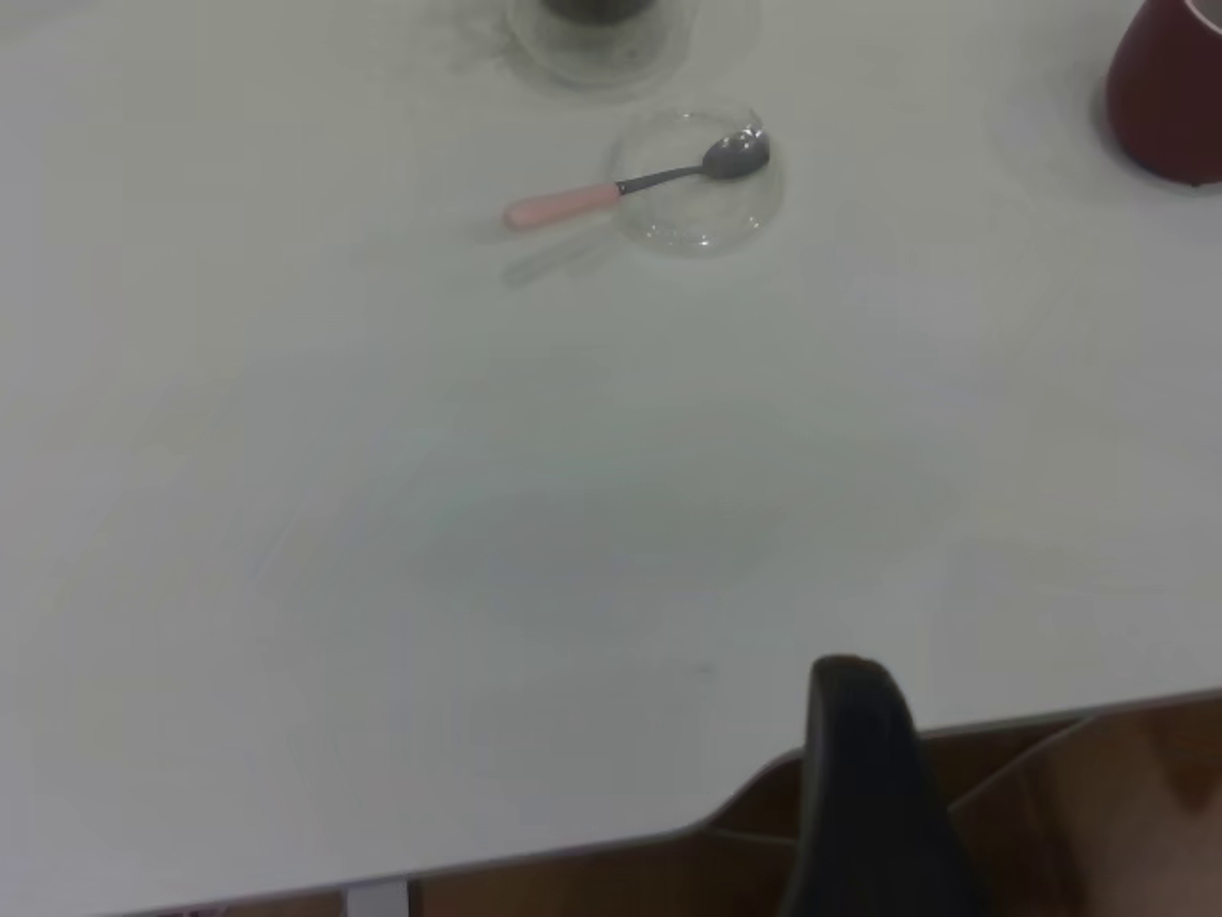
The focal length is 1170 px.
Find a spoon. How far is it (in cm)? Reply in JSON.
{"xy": [739, 153], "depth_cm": 57.8}
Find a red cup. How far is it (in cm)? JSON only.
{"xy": [1165, 81], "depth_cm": 53.1}
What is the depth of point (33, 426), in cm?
52.8
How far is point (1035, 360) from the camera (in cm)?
53.1
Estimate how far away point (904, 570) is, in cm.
49.0
